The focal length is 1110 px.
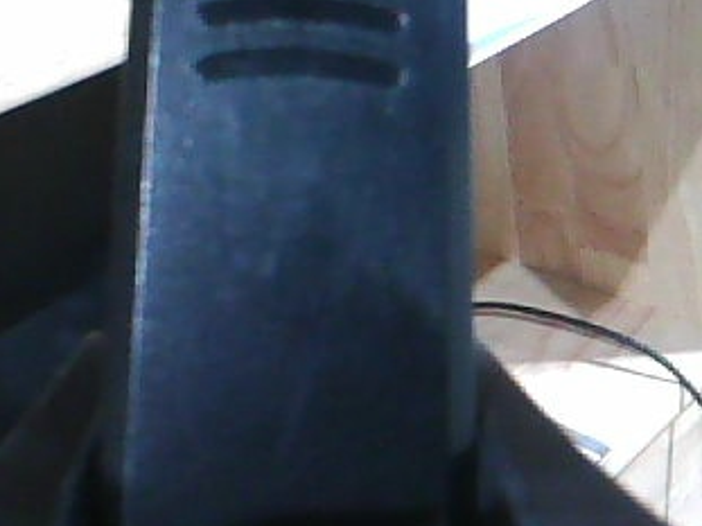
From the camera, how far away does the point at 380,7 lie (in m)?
0.096

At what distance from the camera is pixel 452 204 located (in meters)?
0.098

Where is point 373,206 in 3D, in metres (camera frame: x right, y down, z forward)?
(0.002, -0.005, 0.097)

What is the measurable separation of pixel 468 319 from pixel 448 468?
1.3 centimetres

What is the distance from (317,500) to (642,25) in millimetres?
629

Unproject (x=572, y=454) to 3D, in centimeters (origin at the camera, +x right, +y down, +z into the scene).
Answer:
(1.9, 1.6, 9.9)

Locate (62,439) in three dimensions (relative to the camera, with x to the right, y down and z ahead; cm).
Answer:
(-2.5, 1.5, 9.8)

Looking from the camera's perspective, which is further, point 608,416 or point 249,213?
point 608,416

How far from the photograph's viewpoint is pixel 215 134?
0.312 feet

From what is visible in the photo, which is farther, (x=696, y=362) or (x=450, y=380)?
(x=696, y=362)

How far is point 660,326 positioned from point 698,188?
102 mm

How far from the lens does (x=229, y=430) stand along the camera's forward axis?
0.095 meters

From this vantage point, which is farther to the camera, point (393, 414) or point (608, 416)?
point (608, 416)

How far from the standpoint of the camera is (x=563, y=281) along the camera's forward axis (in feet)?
2.669

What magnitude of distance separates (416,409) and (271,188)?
2.3 cm

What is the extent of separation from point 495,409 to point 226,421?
26mm

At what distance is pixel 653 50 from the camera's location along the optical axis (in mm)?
679

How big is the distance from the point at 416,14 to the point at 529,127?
2.309ft

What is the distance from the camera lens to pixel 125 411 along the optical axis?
9.5 centimetres

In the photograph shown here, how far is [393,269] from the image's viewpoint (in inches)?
3.83

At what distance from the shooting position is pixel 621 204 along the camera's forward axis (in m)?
0.757
